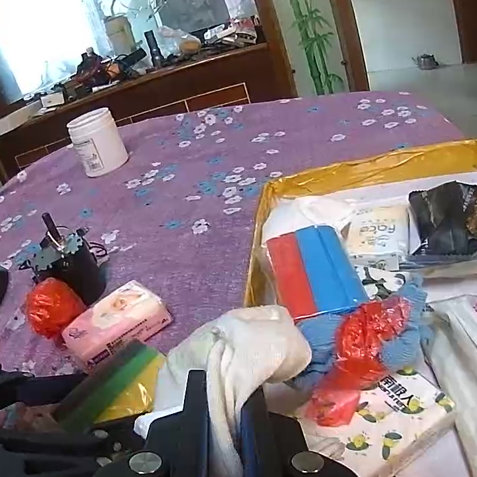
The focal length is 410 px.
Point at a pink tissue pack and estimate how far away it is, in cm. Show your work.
Pixel: (131, 312)
Edge pixels: (70, 350), (159, 297)
Span in the image = √((159 - 70)² + (350 - 297)²) = 104 px
True span ≈ 7.9 cm
Distance from the camera = focal length · true span / span in the image = 410 · 7.9 / 104 = 31.1 cm
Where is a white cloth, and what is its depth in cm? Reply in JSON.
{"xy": [249, 348], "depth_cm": 12.2}
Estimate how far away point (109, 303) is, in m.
0.318
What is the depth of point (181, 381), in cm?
12.9
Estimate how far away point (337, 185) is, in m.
0.368
